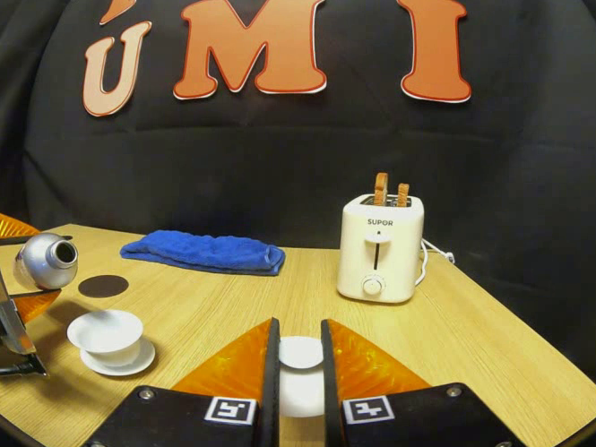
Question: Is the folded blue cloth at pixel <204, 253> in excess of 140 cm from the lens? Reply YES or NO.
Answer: NO

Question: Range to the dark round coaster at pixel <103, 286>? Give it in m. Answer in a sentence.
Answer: Seen from the camera, the dark round coaster at pixel <103, 286> lies at a depth of 0.410 m.

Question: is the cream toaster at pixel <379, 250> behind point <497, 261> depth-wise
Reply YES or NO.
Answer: NO

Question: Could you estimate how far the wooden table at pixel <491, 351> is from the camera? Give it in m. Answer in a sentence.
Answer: Relative to the camera, the wooden table at pixel <491, 351> sits at a depth of 0.251 m.

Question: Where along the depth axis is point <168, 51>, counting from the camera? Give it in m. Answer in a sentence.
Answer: The estimated depth of point <168, 51> from the camera is 0.542 m.

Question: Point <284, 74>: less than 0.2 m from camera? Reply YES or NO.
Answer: NO

